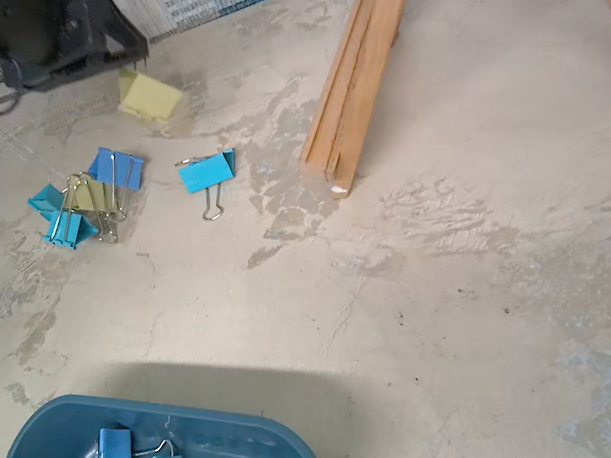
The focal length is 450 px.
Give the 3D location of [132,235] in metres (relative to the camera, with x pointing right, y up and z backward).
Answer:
(-0.183, -0.007, -0.456)

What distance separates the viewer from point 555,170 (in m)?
0.339

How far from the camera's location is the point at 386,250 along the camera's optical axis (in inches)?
13.81

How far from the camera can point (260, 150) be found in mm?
448

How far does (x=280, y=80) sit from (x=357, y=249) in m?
0.216

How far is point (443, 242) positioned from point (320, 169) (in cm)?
10.1

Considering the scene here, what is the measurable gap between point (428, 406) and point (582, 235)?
0.460ft

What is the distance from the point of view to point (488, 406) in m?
0.278

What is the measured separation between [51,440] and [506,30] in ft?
1.579

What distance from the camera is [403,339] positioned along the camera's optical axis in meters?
0.313

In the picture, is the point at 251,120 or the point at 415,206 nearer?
the point at 415,206

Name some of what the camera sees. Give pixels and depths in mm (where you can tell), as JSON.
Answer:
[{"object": "dark teal storage box", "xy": [43, 445], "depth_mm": 309}, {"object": "yellow clip", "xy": [148, 94]}, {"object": "single teal clip", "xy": [207, 173], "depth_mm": 437}]

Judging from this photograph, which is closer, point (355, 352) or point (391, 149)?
point (355, 352)

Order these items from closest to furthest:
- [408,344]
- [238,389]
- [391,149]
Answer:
[408,344] < [238,389] < [391,149]

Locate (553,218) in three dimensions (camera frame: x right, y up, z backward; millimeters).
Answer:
(159, 4, -322)

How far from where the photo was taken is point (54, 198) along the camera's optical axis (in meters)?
0.463

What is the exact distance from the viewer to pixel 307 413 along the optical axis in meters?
0.309

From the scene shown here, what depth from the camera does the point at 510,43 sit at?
0.407 meters
